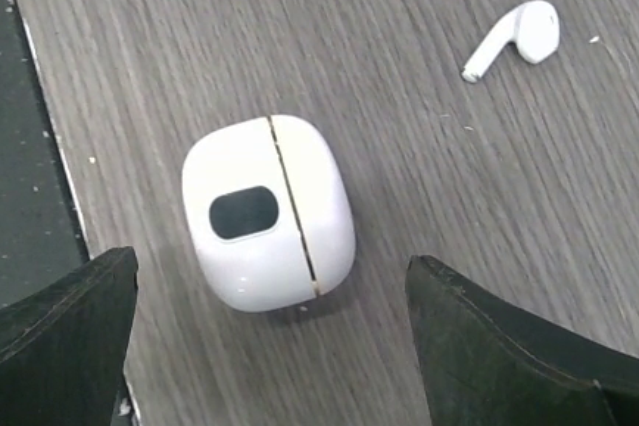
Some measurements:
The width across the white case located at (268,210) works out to 4.3 centimetres.
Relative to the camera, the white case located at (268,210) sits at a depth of 15.2 centimetres.
